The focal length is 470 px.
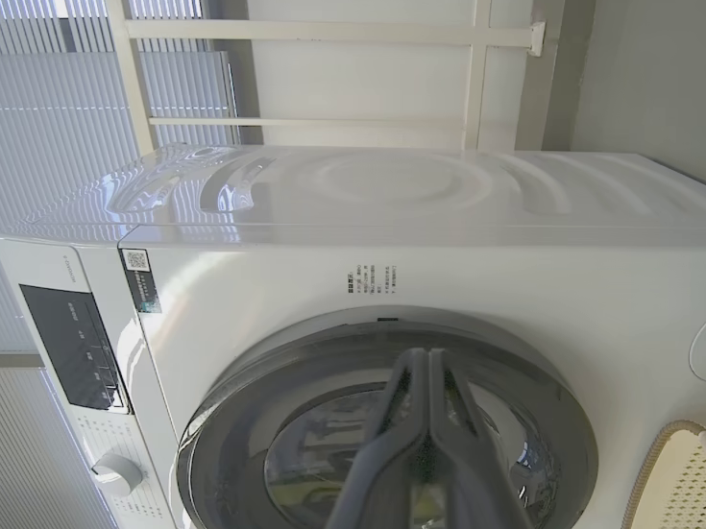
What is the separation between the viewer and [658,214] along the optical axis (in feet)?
1.507

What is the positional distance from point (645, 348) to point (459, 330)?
0.202 m

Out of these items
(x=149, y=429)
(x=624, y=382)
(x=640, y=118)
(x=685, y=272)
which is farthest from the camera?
(x=640, y=118)

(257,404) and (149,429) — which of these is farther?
(149,429)

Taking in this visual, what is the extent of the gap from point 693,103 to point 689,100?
0.037 ft

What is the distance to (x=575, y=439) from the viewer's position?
435 mm

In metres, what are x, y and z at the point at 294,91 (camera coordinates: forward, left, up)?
(1.129, 0.131, 0.400)

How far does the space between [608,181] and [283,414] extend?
485mm

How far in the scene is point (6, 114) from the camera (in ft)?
3.879

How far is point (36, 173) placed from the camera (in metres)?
1.238

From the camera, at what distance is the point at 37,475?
1.687m

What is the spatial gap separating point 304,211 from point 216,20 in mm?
744

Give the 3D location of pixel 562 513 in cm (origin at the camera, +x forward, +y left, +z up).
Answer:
(49.2, -23.8, -28.5)

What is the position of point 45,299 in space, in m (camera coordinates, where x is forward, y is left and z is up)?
(0.463, 0.282, -0.033)

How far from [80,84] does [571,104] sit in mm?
1105

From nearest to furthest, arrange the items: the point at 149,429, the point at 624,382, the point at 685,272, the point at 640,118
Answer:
1. the point at 685,272
2. the point at 624,382
3. the point at 149,429
4. the point at 640,118

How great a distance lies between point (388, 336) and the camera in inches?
15.74

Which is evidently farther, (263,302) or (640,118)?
(640,118)

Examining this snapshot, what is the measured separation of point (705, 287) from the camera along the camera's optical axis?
39.8cm

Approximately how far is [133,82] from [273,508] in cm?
86.0

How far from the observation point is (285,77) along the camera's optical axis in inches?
43.90

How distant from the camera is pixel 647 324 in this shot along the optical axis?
0.418 metres
